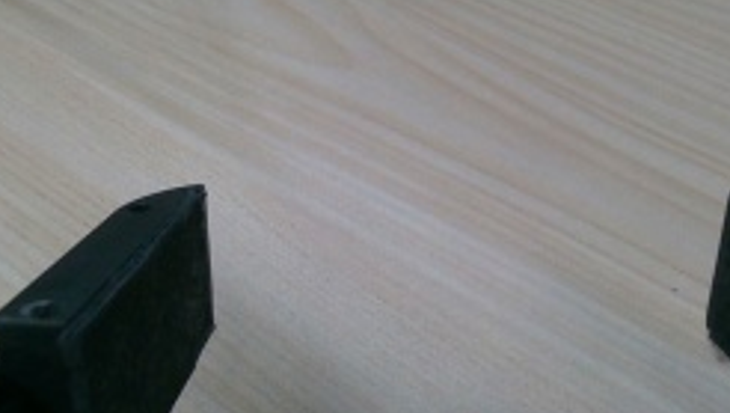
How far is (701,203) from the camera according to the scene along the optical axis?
157 millimetres

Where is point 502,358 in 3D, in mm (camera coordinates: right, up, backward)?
(28, -30, -129)

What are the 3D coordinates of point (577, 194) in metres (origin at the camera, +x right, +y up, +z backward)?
(0.052, 0.003, -0.156)

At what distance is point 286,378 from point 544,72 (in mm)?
116

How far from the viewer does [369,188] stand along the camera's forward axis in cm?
15.4

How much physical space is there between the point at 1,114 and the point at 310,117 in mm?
75

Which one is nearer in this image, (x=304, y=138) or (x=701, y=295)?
(x=701, y=295)

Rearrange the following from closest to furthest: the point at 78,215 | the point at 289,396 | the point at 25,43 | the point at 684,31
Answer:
the point at 289,396 < the point at 78,215 < the point at 25,43 < the point at 684,31

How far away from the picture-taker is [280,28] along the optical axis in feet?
0.623

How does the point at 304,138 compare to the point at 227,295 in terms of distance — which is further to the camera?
the point at 304,138

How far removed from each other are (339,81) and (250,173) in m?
0.040

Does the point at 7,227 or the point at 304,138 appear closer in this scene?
the point at 7,227

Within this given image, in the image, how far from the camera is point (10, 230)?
5.53 inches

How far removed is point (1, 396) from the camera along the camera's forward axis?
63 millimetres

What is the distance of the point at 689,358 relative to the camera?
0.131m

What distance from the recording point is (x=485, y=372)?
4.98 inches

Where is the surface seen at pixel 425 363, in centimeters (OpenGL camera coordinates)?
(1.2, -3.0, -12.7)

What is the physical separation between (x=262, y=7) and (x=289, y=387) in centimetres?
12.0

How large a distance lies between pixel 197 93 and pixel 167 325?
10.1 centimetres

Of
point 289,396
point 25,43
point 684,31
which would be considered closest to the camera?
point 289,396

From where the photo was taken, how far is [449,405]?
12.2 centimetres

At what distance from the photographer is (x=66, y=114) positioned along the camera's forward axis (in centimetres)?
16.3

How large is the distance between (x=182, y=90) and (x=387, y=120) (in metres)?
0.054
